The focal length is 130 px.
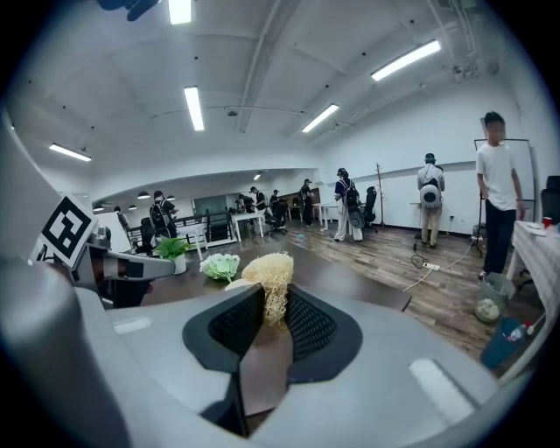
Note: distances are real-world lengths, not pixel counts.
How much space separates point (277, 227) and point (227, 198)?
2.29 metres

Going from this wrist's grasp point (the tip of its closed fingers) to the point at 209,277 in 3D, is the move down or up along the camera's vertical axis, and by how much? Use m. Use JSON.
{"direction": "down", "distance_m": 0.203}

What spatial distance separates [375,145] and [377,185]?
0.99 meters

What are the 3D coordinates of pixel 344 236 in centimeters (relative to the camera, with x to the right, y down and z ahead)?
(145.0, 34.7, 270.5)

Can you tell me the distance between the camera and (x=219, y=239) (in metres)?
3.97

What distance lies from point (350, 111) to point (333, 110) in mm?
900

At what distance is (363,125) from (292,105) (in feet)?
6.12

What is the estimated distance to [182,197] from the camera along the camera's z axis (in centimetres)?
400.8

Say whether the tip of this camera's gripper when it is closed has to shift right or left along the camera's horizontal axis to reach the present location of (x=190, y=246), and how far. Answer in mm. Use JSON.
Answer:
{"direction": "left", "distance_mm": 458}

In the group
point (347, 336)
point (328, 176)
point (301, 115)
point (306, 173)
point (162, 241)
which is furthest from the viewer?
point (306, 173)

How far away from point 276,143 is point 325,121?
1617 millimetres

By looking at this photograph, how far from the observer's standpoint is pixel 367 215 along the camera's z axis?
2.76 metres

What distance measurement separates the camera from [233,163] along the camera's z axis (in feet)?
11.46

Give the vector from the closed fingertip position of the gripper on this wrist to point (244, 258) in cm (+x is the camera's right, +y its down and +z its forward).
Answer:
(-18.0, 15.9, 61.0)

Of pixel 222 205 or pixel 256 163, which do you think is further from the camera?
pixel 222 205

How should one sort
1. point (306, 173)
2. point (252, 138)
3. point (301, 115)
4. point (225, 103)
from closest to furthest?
point (225, 103) → point (301, 115) → point (252, 138) → point (306, 173)

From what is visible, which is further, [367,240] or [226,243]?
[226,243]

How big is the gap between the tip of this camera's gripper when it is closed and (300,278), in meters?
0.39

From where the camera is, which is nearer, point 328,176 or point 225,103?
point 225,103

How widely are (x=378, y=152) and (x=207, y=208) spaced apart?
5509 mm

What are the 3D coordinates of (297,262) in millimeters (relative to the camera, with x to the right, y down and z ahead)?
(88, 189, 589)

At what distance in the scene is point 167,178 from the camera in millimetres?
2888

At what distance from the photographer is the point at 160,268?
0.473 feet

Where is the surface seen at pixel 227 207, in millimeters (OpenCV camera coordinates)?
(-1890, -493, 4825)

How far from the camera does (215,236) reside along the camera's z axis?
3931mm

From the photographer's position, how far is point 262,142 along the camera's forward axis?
367.4 centimetres

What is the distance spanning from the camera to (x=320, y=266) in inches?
20.25
